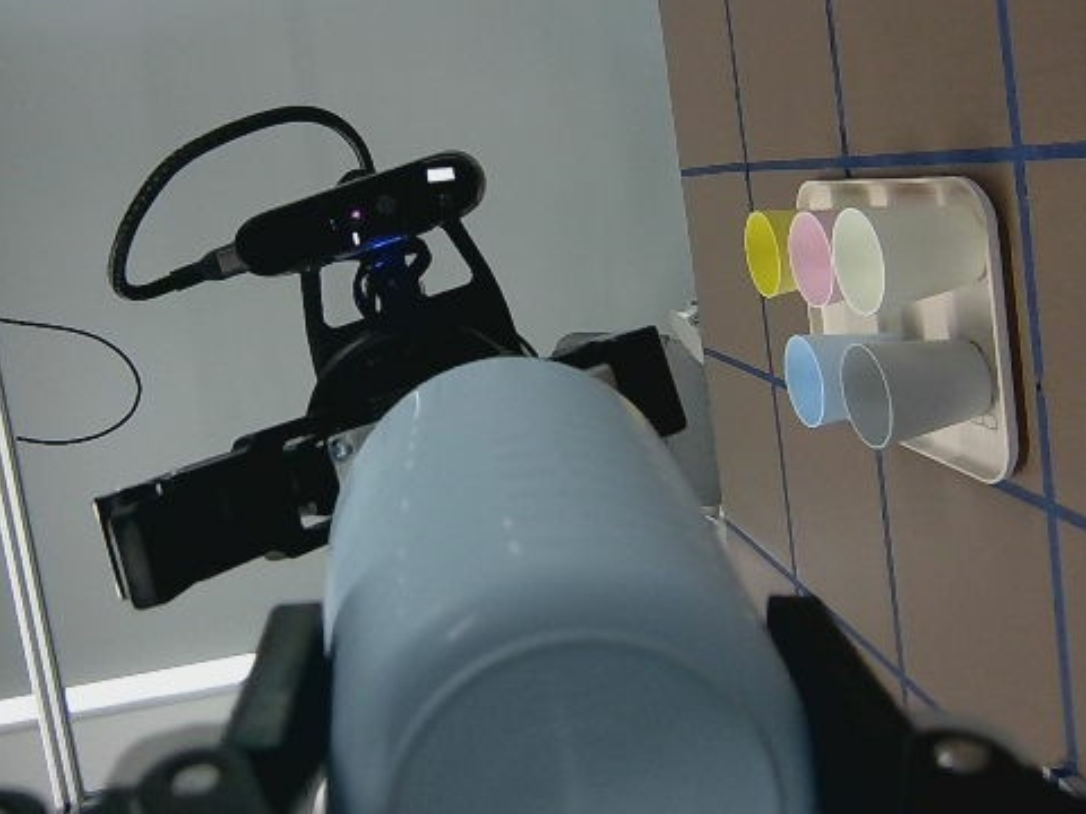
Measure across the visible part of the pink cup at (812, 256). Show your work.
Real size ≈ 7.7 cm
Endpoints: (810, 210), (816, 305)
Size in the image = sqrt((816 - 810)^2 + (305 - 210)^2) = 95 px
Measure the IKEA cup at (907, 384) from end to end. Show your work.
Real size ≈ 10.1 cm
Endpoints: (847, 403), (985, 360)
Size in the image = sqrt((985 - 847)^2 + (403 - 360)^2) = 145 px
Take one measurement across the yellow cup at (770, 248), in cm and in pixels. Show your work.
Real size ≈ 7.8 cm
Endpoints: (770, 211), (770, 297)
Size in the image = 297 - 211 = 86 px
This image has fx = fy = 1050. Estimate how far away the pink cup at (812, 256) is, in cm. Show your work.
Distance from the camera = focal length * real size / size in the image = 1050 * 7.7 / 95 = 85.1 cm
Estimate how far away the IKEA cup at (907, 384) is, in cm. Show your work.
Distance from the camera = focal length * real size / size in the image = 1050 * 10.1 / 145 = 73.1 cm
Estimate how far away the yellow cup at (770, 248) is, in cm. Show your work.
Distance from the camera = focal length * real size / size in the image = 1050 * 7.8 / 86 = 95.2 cm
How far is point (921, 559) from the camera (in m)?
0.891
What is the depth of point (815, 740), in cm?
12.6
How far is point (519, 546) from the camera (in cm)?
12.4
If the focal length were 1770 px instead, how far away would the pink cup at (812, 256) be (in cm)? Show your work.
Distance from the camera = focal length * real size / size in the image = 1770 * 7.7 / 95 = 143.5 cm
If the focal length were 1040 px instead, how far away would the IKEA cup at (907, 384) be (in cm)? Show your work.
Distance from the camera = focal length * real size / size in the image = 1040 * 10.1 / 145 = 72.4 cm
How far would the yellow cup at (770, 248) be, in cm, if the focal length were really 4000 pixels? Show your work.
Distance from the camera = focal length * real size / size in the image = 4000 * 7.8 / 86 = 362.8 cm
